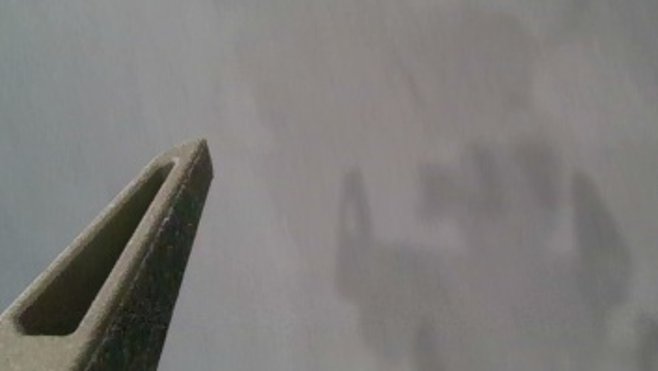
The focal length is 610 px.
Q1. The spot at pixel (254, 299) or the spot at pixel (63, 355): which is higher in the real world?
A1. The spot at pixel (63, 355).

